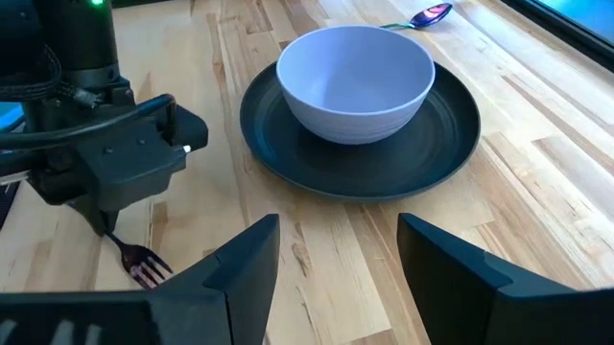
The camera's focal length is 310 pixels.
**Question:** What is the fingertip distance to the bowl seen at (x=357, y=70)? Answer in a sentence.
**Answer:** The bowl seen at (x=357, y=70) sits 29.7 cm from the gripper's fingertips.

**Question:** How much approach distance remains between the fingertips and the plate seen at (x=389, y=169)? Answer in a sentence.
**Answer:** To be level with the plate seen at (x=389, y=169), the gripper must still advance 20.5 cm.

**Question:** side-to-side offset of the plate seen at (x=389, y=169) from fingertips
Answer in a sentence.
**Answer:** To be in line with the plate seen at (x=389, y=169), the fingertips should slide 6.6 cm right.

